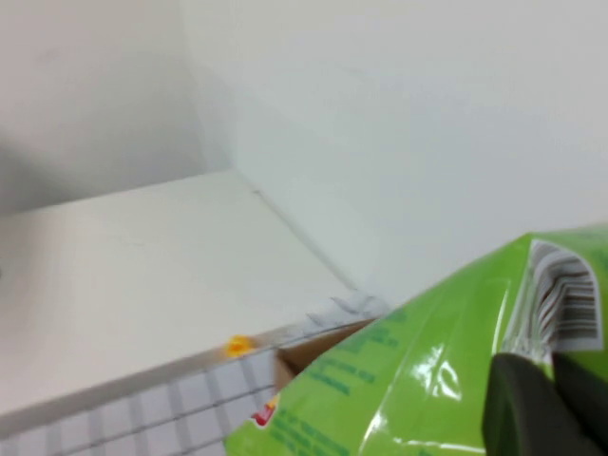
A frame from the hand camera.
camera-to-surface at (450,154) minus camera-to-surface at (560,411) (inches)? 16.5 in.
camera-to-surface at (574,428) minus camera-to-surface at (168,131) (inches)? -45.2 in.
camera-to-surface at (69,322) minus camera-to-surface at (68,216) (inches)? -11.5 in.
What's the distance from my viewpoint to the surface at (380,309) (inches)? 27.5 in.
